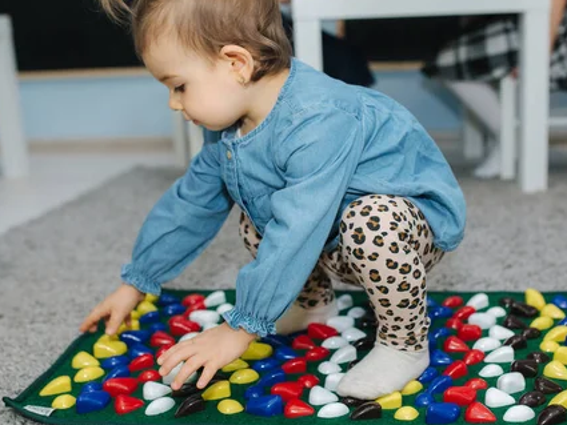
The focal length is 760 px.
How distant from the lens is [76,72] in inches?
112

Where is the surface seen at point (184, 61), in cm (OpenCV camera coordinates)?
(-11, -16, 82)

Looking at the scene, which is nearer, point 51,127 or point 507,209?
point 507,209

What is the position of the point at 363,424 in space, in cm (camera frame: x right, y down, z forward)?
(8, 23, 80)

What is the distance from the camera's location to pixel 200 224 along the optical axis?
102 centimetres

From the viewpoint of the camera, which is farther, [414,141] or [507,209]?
[507,209]

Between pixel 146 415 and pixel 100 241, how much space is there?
85cm

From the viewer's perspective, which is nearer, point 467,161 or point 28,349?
point 28,349

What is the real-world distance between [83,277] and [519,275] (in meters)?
0.78

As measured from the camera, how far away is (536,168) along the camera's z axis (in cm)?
188

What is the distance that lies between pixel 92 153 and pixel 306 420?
7.43 feet

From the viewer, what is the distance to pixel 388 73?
102 inches

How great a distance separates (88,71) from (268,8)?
6.95ft

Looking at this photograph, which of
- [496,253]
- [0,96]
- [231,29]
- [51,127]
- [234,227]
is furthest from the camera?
[51,127]

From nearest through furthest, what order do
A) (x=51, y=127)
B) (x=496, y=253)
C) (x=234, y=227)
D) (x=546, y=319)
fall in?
(x=546, y=319), (x=496, y=253), (x=234, y=227), (x=51, y=127)

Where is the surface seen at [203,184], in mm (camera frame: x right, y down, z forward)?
(-104, -37, 1000)

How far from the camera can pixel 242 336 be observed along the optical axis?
797mm

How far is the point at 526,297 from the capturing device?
3.67 feet

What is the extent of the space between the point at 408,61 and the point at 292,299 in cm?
187

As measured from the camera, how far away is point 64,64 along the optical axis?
2848mm

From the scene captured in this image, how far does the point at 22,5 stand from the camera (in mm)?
2816

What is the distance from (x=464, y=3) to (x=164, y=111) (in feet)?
4.67

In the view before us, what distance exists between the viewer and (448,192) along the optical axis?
92cm
